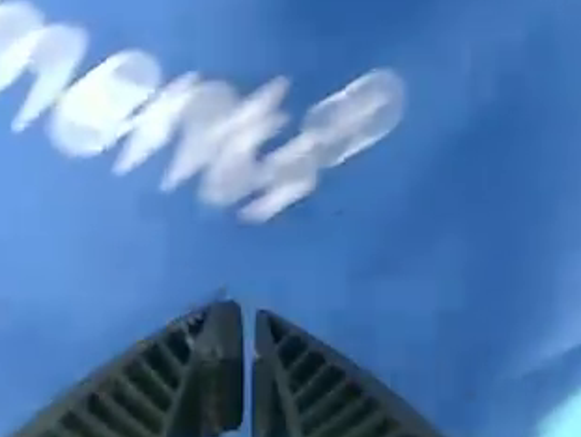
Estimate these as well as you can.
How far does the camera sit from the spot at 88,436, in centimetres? 10.1 cm
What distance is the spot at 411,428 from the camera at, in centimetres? 10.2 cm
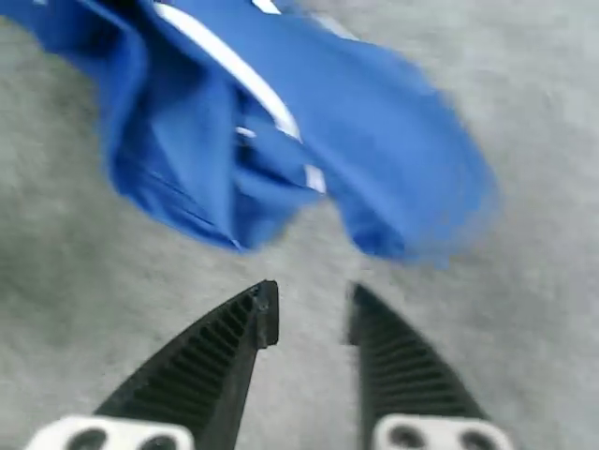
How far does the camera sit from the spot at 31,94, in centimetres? 20.4 cm
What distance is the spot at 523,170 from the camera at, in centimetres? 23.8 cm
